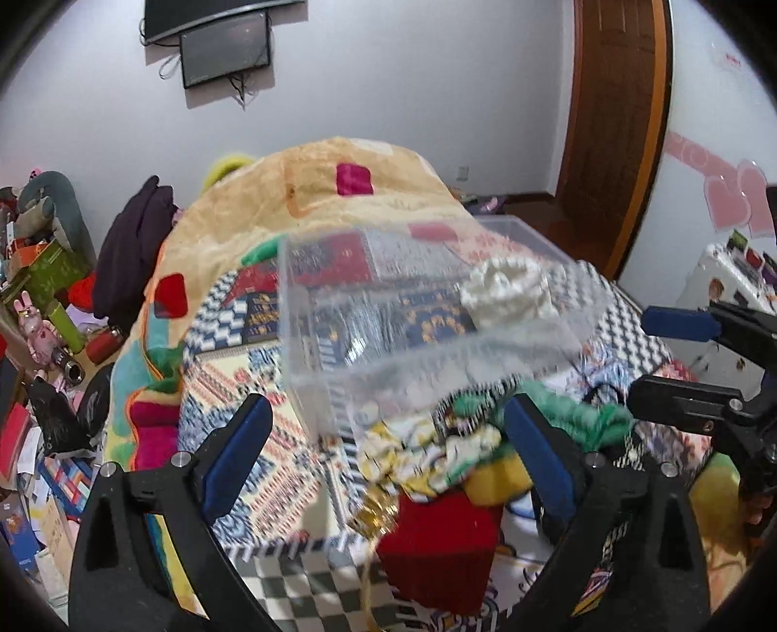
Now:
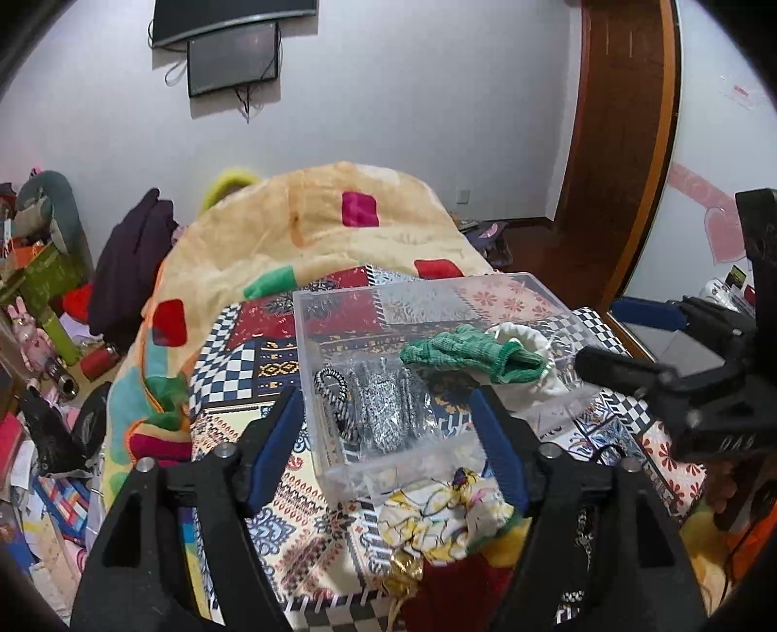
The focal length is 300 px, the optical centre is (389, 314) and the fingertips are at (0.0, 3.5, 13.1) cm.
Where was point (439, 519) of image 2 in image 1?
[419, 449]
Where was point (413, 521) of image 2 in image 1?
[393, 452]
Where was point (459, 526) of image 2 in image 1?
[438, 453]
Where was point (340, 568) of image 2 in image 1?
[317, 507]
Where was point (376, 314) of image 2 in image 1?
[368, 269]
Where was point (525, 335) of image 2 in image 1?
[515, 265]
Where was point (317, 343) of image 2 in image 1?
[306, 289]
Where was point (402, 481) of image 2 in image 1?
[384, 414]
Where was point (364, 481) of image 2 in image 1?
[347, 414]
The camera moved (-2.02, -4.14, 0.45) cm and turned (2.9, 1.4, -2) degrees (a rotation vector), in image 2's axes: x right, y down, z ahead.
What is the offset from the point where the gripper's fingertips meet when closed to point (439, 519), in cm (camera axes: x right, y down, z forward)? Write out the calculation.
Same point in image 1: (419, 449)
Lens distortion: too large to triangulate
Depth ≈ 15.8 cm
Right of the camera ≈ 3.2 cm
Down from the camera ≈ 13.2 cm
Offset = (right, down, depth) - fingertips = (3.2, 13.2, 15.8) - (0.0, 3.5, 13.1) = (3.2, 9.7, 2.7) cm
If I closed now, would that point be between the fingertips? no
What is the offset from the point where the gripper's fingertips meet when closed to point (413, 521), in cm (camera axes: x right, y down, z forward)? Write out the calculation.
Same point in image 1: (393, 452)
Lens distortion: too large to triangulate
Depth ≈ 15.8 cm
Right of the camera ≈ 1.6 cm
Down from the camera ≈ 13.3 cm
Offset = (right, down, depth) - fingertips = (1.6, 13.3, 15.8) - (0.0, 3.5, 13.1) = (1.6, 9.8, 2.7) cm
If I closed now, would that point be between the fingertips? no
